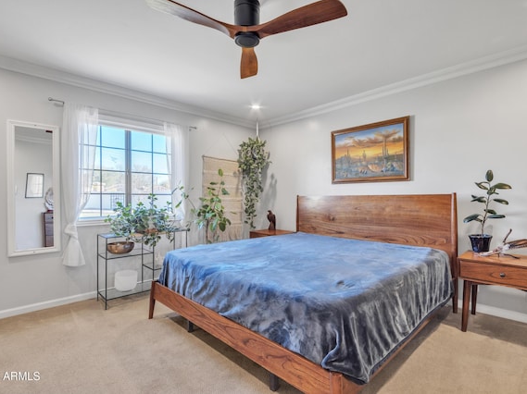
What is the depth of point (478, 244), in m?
2.678
